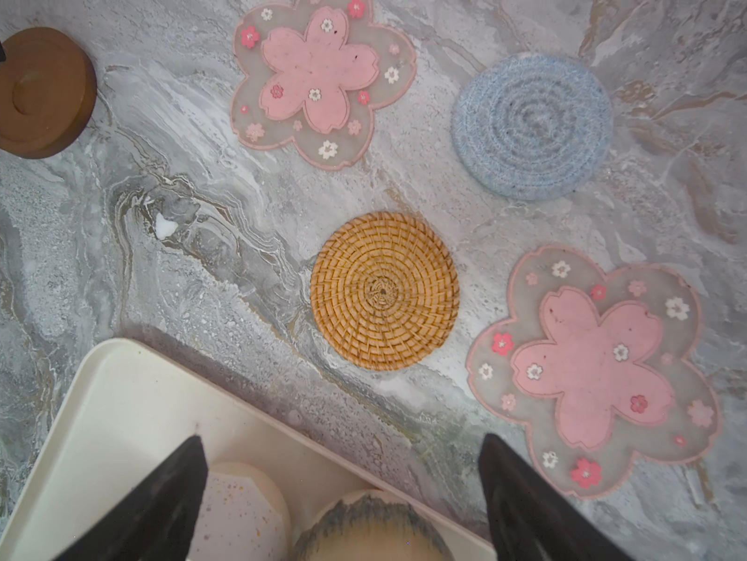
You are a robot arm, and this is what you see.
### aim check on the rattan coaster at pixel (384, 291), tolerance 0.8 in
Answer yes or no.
No.

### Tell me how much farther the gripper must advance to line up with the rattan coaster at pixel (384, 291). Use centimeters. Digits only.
14.0

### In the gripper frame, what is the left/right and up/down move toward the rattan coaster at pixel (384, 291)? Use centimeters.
right 3.6, down 2.8

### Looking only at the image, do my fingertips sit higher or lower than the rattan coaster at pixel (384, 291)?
Lower.

